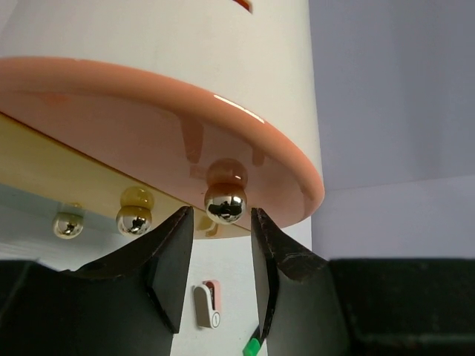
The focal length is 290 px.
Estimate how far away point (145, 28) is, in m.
0.10
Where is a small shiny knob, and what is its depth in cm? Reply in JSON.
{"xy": [225, 199], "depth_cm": 14.8}
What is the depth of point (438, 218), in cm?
81.7
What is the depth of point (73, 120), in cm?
10.4
